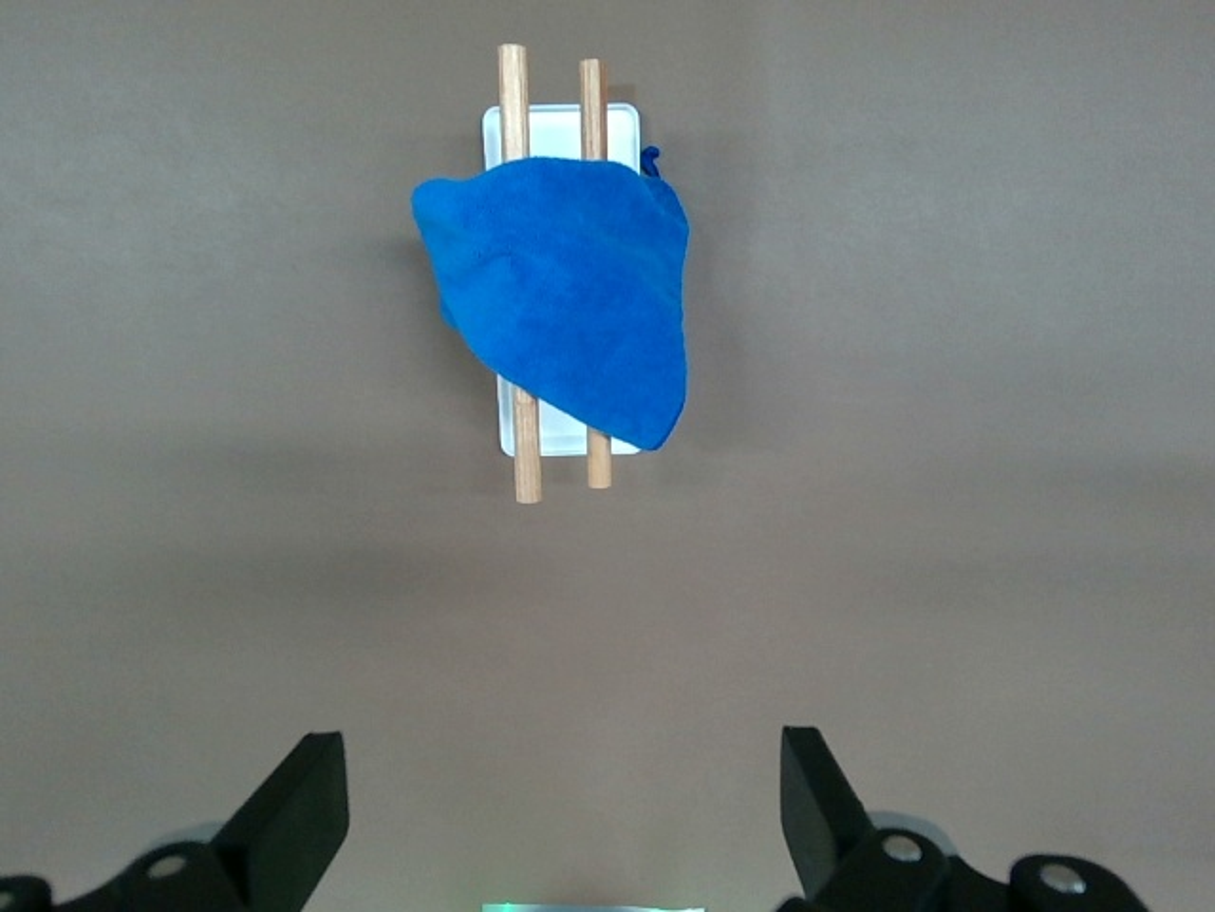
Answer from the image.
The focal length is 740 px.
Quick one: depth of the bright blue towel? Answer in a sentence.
The photo places the bright blue towel at a depth of 38 centimetres.
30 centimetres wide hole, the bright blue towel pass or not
Yes.
